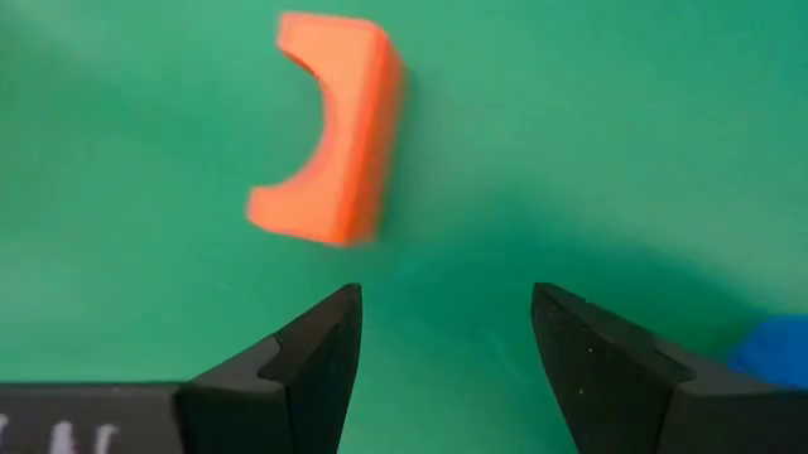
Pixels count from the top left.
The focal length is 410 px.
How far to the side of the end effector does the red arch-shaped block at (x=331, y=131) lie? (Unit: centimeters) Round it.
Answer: 3 to the left
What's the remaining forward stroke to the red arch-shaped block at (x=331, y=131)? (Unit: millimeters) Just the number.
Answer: 24
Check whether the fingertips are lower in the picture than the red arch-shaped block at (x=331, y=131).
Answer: yes
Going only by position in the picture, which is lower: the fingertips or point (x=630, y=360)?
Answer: point (x=630, y=360)
